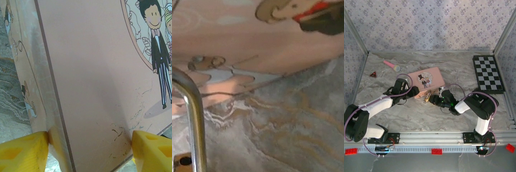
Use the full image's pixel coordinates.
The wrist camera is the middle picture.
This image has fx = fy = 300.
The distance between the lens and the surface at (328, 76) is 9.3cm.
